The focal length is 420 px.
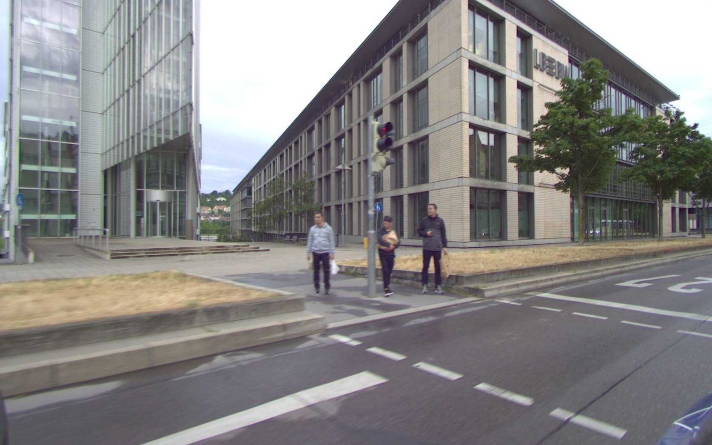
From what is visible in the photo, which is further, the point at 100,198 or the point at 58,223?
the point at 100,198

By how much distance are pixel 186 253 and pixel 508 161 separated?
795 inches

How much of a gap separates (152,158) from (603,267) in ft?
108

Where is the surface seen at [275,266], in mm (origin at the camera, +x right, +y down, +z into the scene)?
(-2578, 1369, 13538)

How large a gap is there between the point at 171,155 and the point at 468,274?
105ft

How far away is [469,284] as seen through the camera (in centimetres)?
868

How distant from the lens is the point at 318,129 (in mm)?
54829

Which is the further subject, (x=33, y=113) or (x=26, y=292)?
(x=33, y=113)

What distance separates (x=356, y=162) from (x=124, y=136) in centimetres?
1999

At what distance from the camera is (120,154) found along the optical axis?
33.3m

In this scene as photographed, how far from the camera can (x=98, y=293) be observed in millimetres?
6162

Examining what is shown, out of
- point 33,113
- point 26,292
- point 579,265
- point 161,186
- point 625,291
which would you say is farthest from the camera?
point 33,113

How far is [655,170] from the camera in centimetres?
3097

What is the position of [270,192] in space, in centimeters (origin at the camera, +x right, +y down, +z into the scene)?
(-1087, -371, 5361)

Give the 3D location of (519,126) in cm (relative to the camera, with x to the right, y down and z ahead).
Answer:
(1107, -623, 2859)

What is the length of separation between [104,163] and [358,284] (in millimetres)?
36914

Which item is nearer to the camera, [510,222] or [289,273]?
[289,273]

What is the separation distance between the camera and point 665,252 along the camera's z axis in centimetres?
1828

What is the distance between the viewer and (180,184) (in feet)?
113

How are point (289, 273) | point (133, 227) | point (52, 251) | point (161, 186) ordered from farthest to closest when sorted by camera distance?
point (161, 186), point (133, 227), point (52, 251), point (289, 273)

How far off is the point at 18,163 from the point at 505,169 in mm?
35514

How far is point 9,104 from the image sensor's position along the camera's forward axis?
4477cm

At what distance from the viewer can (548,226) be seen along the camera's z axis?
3105cm
